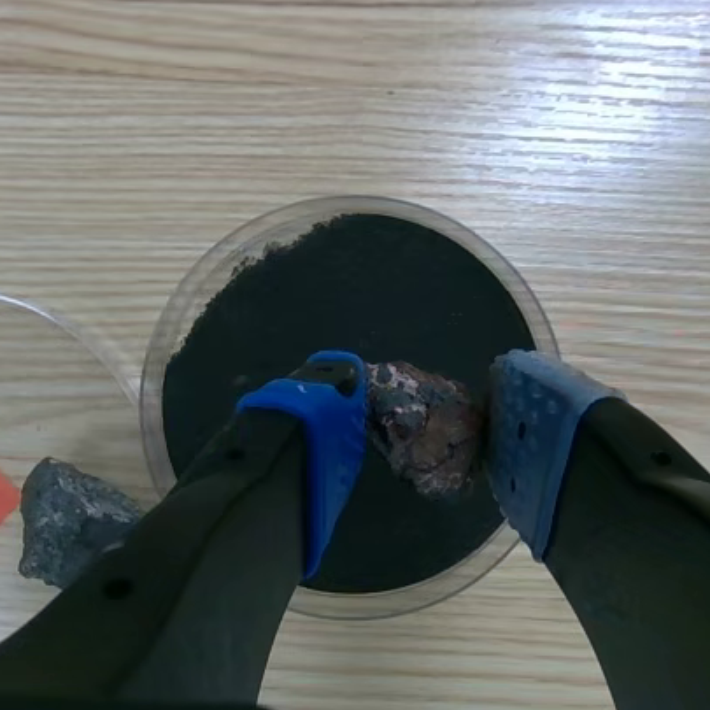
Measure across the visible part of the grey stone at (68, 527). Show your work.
Physical span: about 2.3 cm
Edge pixels: (42, 580), (93, 478)
Span in pixels = sqrt((93 - 42)^2 + (580 - 478)^2) = 114 px
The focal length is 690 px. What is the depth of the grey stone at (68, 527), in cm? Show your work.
Distance = focal length * physical span / span in pixels = 690 * 2.3 / 114 = 13.9 cm
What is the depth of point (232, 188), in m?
0.161
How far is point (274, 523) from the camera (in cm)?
10.7
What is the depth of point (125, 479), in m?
0.162
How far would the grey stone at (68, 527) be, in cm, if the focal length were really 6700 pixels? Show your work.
Distance = focal length * physical span / span in pixels = 6700 * 2.3 / 114 = 135.2 cm
